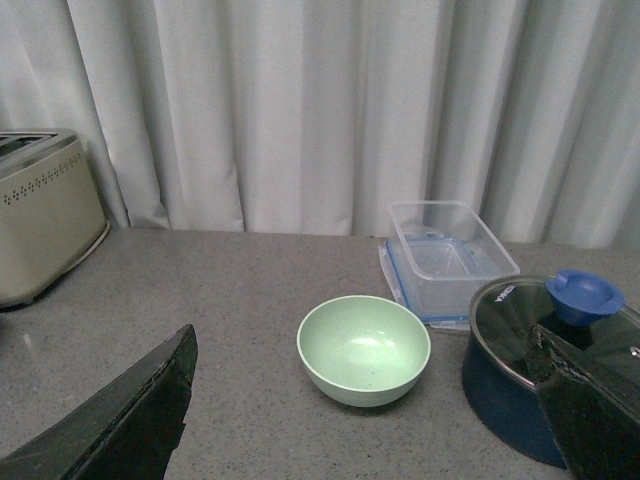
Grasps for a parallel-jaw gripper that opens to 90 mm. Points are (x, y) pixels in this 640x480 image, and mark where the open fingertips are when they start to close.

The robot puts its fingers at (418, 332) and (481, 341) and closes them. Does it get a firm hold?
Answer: No

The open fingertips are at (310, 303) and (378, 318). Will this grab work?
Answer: No

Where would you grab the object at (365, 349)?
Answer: [[290, 355], [363, 360]]

